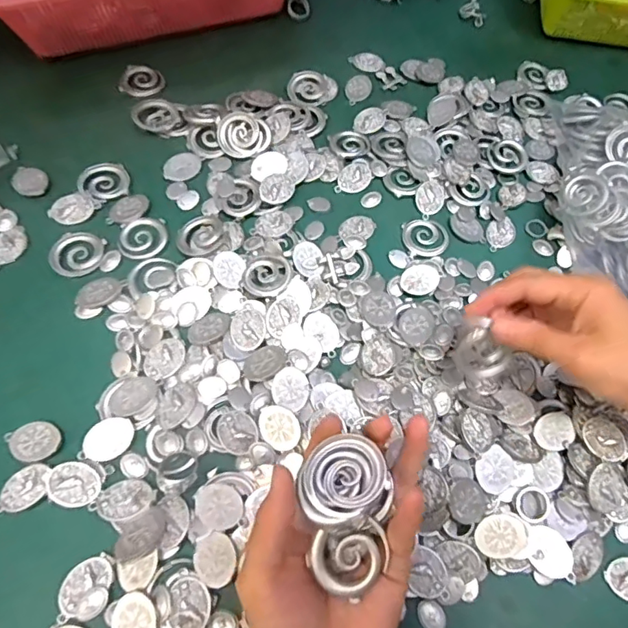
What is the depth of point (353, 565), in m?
0.253
